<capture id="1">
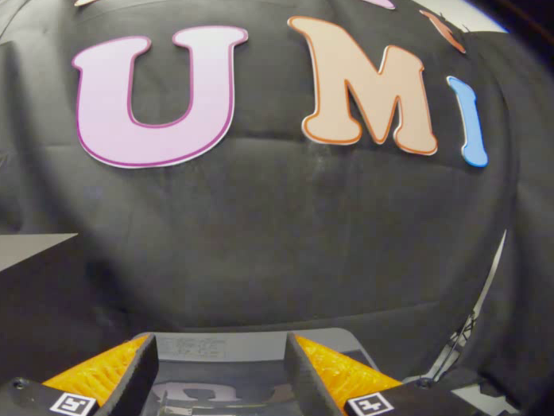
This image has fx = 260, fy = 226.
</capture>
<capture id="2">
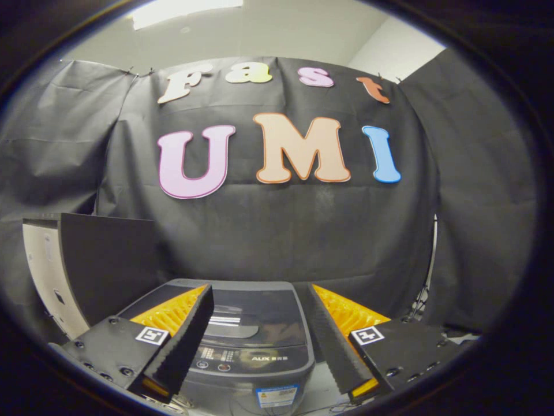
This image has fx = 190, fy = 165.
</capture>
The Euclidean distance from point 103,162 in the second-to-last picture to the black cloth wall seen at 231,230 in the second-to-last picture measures 243mm.
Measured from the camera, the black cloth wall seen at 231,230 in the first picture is 391mm away.
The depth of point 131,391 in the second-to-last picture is 70mm.
